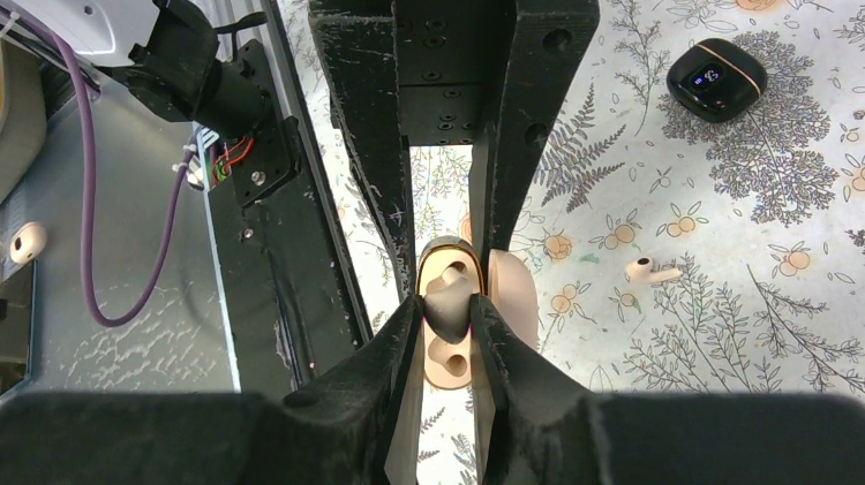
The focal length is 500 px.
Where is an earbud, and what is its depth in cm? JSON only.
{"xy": [640, 273], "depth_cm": 30.0}
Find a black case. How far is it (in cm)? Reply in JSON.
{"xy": [715, 100], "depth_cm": 29.9}
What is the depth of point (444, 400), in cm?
34.3
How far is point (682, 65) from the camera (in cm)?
31.4
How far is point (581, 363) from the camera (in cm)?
31.0
